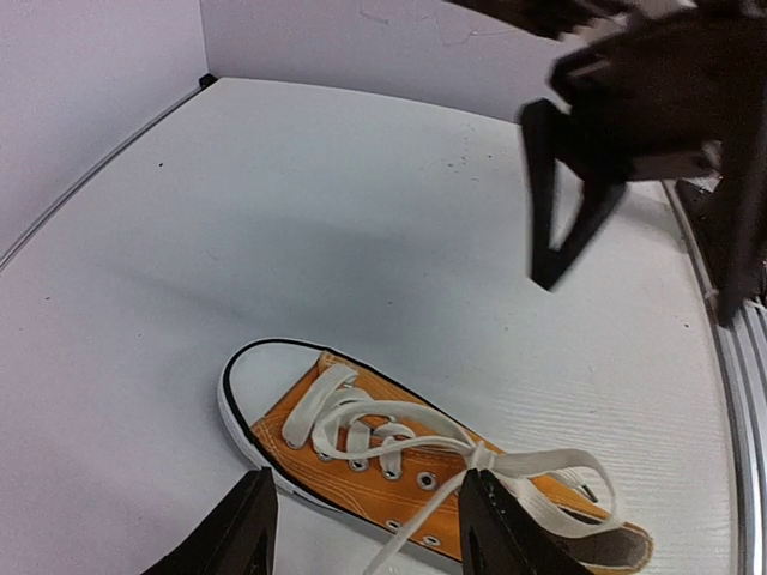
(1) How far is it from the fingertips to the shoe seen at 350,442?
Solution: 9.5 cm
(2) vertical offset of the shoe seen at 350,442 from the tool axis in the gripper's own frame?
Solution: down 6.2 cm
